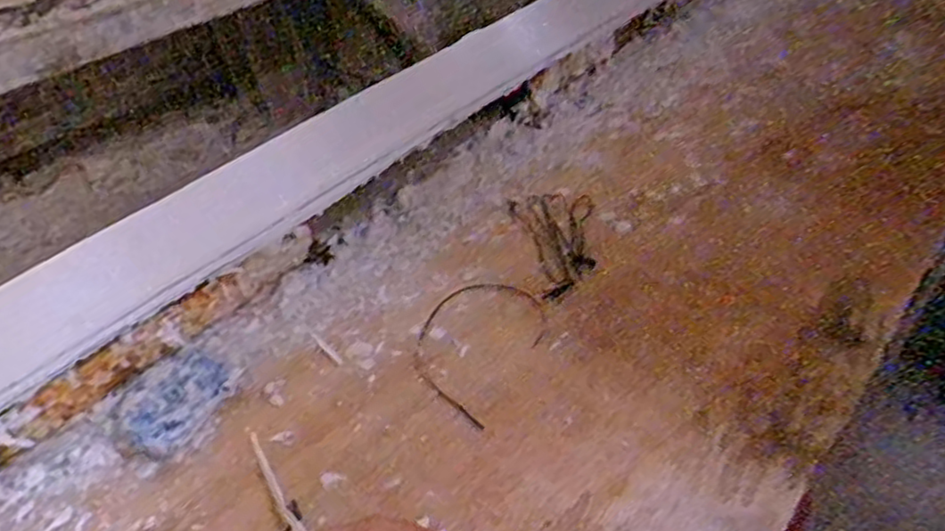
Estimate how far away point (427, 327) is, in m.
0.592
